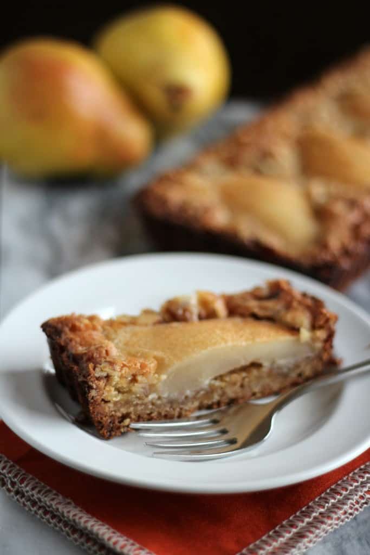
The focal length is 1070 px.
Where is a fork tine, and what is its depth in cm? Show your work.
Pixel: (193, 444)
Edges: (145, 444), (235, 441)
Size in the image = √((235 − 145)² + (444 − 441)²) = 90 px
Real size ≈ 3.2 cm
Depth = focal length × real size / size in the image = 1070 × 3.2 / 90 = 38.0 cm
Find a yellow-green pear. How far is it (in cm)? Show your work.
Pixel: (167, 64)
Edges: (115, 20), (217, 105)
Size in the image = √((217 − 115)² + (105 − 20)²) = 133 px
Real size ≈ 7.6 cm
Depth = focal length × real size / size in the image = 1070 × 7.6 / 133 = 61.1 cm
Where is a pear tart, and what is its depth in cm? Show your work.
Pixel: (190, 353)
Edges: (57, 375), (332, 329)
Size in the image = √((332 − 57)² + (375 − 329)²) = 279 px
Real size ≈ 10.6 cm
Depth = focal length × real size / size in the image = 1070 × 10.6 / 279 = 40.7 cm
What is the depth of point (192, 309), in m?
0.423
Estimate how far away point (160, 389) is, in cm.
39.6
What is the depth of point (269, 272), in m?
0.469
